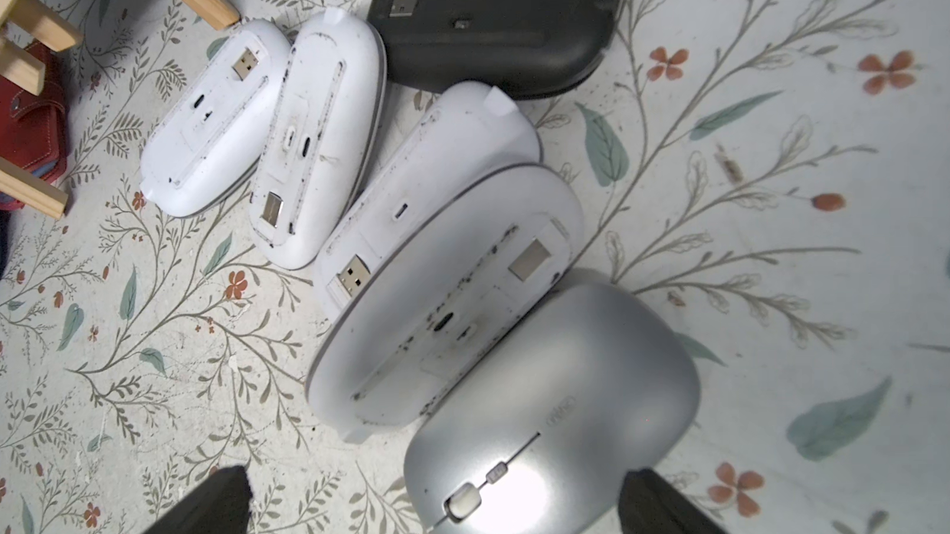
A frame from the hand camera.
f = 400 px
what's the forward distance to the white mouse seen at [327, 111] from the fingertips along the approach axis
In cm, please. 11.5
How much lateral travel brings the tool tip in line with the white mouse seen at [327, 111], in cm? 4.8 to the left
Before grasping, in my camera's picture, do I need to go up or down to point straight at the white mouse seen at [327, 111]? up
